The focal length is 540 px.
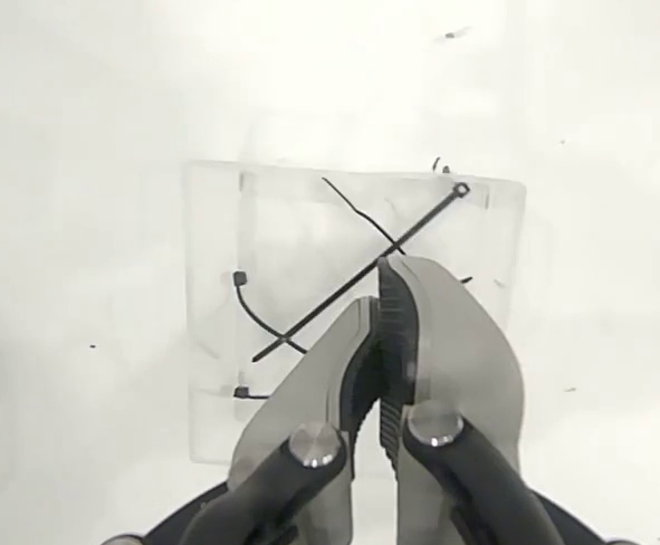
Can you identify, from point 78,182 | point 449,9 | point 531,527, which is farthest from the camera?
point 78,182

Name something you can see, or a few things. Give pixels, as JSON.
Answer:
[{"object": "clear tray", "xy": [214, 202]}]

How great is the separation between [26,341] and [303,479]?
6.63 inches

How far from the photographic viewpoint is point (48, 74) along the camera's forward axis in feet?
0.607

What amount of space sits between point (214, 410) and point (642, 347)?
0.156 metres

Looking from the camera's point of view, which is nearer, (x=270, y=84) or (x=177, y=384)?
(x=270, y=84)

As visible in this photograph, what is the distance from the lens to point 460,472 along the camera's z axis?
0.258 feet

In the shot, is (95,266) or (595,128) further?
(95,266)

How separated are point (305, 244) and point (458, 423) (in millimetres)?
109

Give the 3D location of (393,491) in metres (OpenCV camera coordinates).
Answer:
(0.027, 0.083, 0.199)

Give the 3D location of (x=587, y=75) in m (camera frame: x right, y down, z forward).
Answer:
(0.083, -0.062, 0.164)

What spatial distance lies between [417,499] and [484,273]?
10.9cm

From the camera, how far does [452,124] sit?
0.565ft

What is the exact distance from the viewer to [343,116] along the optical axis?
17.6 cm

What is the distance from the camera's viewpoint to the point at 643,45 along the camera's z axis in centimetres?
16.0

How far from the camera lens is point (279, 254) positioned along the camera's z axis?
0.614 feet

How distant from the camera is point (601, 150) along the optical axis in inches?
6.61

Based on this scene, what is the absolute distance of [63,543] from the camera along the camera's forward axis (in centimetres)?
22.6
